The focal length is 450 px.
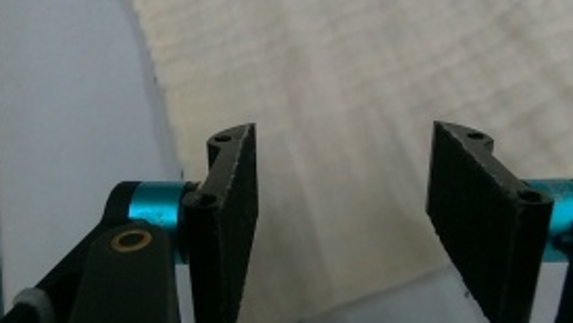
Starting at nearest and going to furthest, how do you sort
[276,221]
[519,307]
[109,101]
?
[519,307], [276,221], [109,101]

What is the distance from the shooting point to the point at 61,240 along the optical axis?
0.385 feet

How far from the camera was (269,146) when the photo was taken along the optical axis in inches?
4.81

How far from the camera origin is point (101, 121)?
13.2 cm

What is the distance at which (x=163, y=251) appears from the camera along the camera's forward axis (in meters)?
0.06

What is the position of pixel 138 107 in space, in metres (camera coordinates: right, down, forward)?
(-0.043, -0.016, 0.133)

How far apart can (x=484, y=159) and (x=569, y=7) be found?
0.09m

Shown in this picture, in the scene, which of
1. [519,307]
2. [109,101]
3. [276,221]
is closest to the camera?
[519,307]

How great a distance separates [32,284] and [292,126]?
73 mm

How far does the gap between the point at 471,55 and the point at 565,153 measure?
0.04 m

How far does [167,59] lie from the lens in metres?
0.14

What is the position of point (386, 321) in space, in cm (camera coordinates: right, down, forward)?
(2.2, 3.5, 10.0)

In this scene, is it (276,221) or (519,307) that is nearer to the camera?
(519,307)

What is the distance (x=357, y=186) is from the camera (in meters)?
0.12

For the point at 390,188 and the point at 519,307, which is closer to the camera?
the point at 519,307

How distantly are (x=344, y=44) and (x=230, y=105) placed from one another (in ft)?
0.13

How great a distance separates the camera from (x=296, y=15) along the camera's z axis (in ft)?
0.47

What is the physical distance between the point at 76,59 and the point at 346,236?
101mm

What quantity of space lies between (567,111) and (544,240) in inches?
2.71

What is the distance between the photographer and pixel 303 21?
0.14 metres

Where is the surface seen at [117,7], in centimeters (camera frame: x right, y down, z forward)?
(-5.7, -5.2, 15.1)

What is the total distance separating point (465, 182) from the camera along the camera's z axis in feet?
0.26
